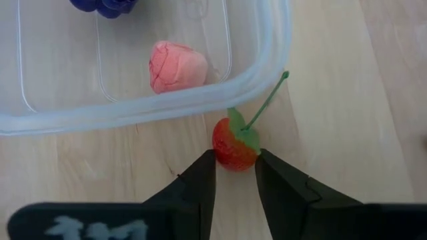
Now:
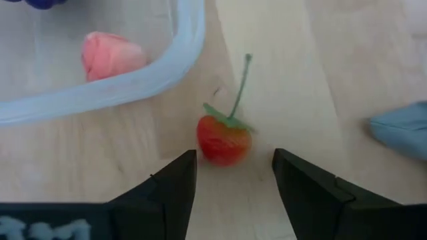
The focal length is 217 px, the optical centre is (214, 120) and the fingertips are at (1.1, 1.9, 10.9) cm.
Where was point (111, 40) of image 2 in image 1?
[179, 49]
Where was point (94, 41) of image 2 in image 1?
[163, 49]
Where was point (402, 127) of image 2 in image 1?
out of view
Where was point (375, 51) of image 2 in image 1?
out of view
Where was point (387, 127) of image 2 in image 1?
out of view
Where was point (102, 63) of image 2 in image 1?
[170, 70]
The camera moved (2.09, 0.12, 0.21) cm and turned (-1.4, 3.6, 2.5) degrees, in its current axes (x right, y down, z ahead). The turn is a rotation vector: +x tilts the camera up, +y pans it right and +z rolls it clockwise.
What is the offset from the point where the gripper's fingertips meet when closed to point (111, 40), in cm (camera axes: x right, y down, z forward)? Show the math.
In image 1: (179, 49)
Lens distortion: small
Without the rotation = (179, 49) rotated by (1.4, -3.6, -2.5) degrees = (161, 44)
Shift in x = 161 - 111 = 50 px
Pixels from centre = 161 - 214 = -53 px
Depth = (focal length * move right - pixels from centre * move ahead) / shift = (217 * 2.09 - (-53) * 0.21) / 50 = (453.53 - (-11.13)) / 50 = 464.66 / 50 = 9.3 cm
Right of the camera = (x - centre x) * depth / focal length = (111 - 214) * 9.3 / 217 = -4.4 cm
Down from the camera = (y - centre y) * depth / focal length = (40 - 120) * 9.3 / 217 = -3.4 cm
From the fingertips = (right, down, depth) - fingertips = (-4.4, -3.4, 9.3) - (1.1, 1.9, 10.9) = (-5.5, -5.3, -1.6) cm
If I closed now, would that point be between the fingertips? no
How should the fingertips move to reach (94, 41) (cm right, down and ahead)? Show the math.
In image 1: (163, 49)
Lens distortion: small
Without the rotation = (163, 49) rotated by (1.4, -3.6, -2.5) degrees = (145, 44)
Shift in x = 145 - 94 = 51 px
Pixels from centre = 145 - 214 = -69 px
Depth = (focal length * move right - pixels from centre * move ahead) / shift = (217 * 2.09 - (-69) * 0.21) / 51 = (453.53 - (-14.49)) / 51 = 468.02 / 51 = 9.2 cm
Right of the camera = (x - centre x) * depth / focal length = (94 - 214) * 9.2 / 217 = -5.1 cm
Down from the camera = (y - centre y) * depth / focal length = (41 - 120) * 9.2 / 217 = -3.3 cm
From the fingertips = (right, down, depth) - fingertips = (-5.1, -3.3, 9.2) - (1.1, 1.9, 10.9) = (-6.2, -5.2, -1.7) cm
If I closed now, would that point be between the fingertips? no
